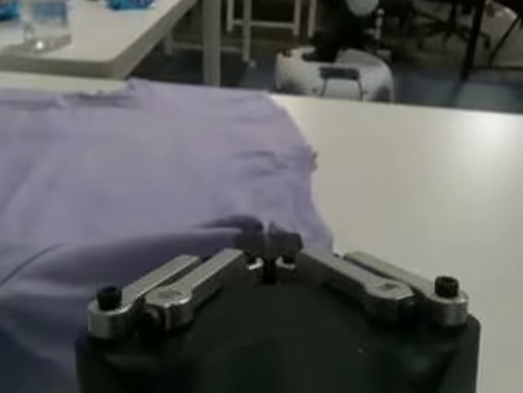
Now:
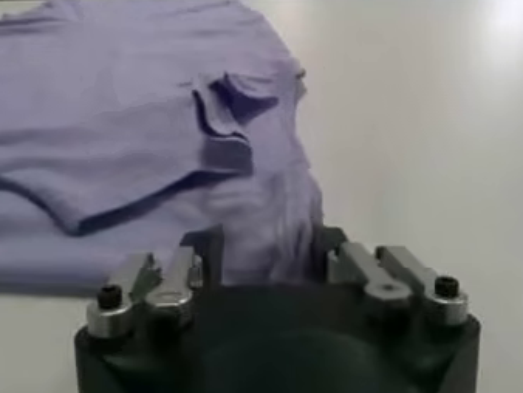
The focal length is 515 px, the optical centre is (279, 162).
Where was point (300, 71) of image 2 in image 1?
[314, 154]
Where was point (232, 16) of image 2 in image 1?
[265, 108]
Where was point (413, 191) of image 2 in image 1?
[385, 235]
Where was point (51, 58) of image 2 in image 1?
[137, 127]
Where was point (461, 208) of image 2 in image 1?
[414, 247]
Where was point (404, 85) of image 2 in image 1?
[384, 169]
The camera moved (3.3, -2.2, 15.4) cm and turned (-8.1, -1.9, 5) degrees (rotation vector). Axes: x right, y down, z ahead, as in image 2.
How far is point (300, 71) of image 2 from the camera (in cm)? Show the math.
Same point in image 1: (314, 154)
Lens distortion: small
Corrected for the turn = (314, 154) rotated by (8.1, 1.9, -5) degrees = (328, 77)
Disparity in x = 328 - 300 = 28 px
Pixels from centre = 328 - 279 = 49 px
Depth = (focal length * move right - pixels from centre * move ahead) / disparity = (515 * 3.3 - 49 * 15.4) / 28 = (1699.5 - 754.6) / 28 = 944.9 / 28 = 33.7 cm
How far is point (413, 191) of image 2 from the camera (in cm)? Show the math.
Same point in image 1: (385, 235)
Lens distortion: small
Corrected for the turn = (385, 235) rotated by (8.1, 1.9, -5) degrees = (405, 152)
Disparity in y = 152 - 191 = -39 px
Pixels from centre = 152 - 162 = -10 px
Depth = (focal length * move down - pixels from centre * move ahead) / disparity = (515 * (-2.2) - (-10) * 15.4) / (-39) = (-1133 - (-154)) / (-39) = -979 / (-39) = 25.1 cm
